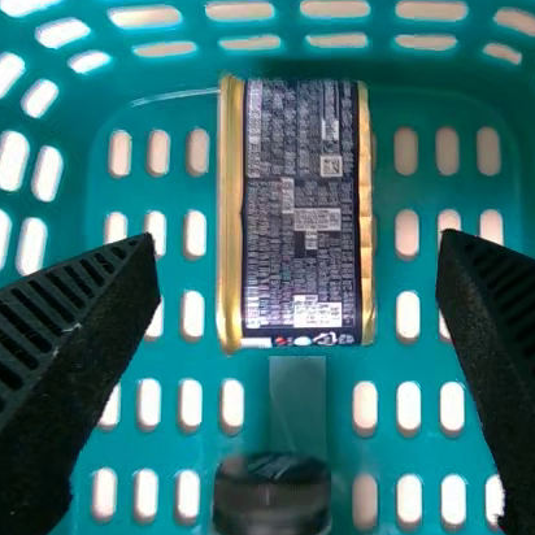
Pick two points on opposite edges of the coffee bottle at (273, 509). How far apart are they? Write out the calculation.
Real size ≈ 3.9 cm
Edge pixels: (212, 509), (330, 509)
Size in the image = 330 − 212 = 118 px
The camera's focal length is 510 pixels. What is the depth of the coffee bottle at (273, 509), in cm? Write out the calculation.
Distance = focal length × real size ÷ size in the image = 510 × 3.9 ÷ 118 = 16.9 cm
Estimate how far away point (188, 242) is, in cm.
22.3
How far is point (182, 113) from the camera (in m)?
0.230
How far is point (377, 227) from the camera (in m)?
0.221
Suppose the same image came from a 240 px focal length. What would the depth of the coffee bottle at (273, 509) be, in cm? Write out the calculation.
Distance = focal length × real size ÷ size in the image = 240 × 3.9 ÷ 118 = 7.9 cm
